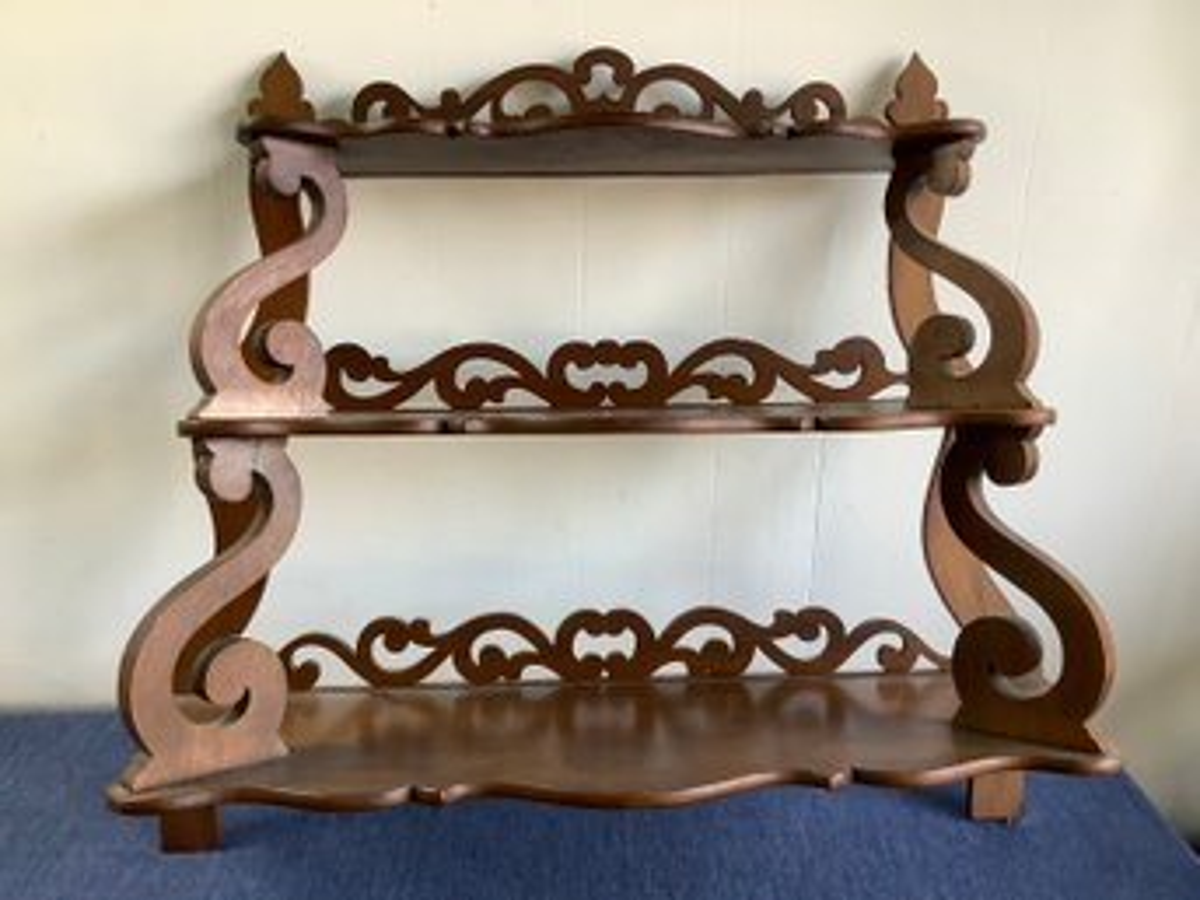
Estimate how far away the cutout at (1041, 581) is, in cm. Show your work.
Edges: (1019, 429), (1039, 745)
True size ≈ 23.6 cm
Size in pixels = √((1039 − 1019)² + (745 − 429)²) = 317 px
Focal length ≈ 1070 px
Distance = focal length × true size / size in pixels = 1070 × 23.6 / 317 = 79.7 cm
